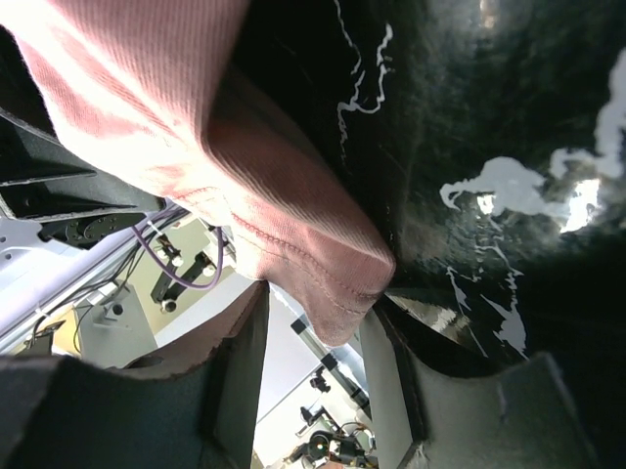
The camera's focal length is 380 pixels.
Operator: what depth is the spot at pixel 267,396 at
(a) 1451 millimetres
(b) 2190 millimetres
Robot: (b) 2190 millimetres
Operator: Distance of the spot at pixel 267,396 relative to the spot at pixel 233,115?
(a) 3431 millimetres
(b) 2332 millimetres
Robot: (b) 2332 millimetres
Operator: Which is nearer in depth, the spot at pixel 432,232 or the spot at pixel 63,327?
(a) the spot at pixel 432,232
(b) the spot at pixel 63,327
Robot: (a) the spot at pixel 432,232
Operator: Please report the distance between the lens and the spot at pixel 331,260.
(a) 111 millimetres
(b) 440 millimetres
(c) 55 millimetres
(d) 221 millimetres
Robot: (a) 111 millimetres
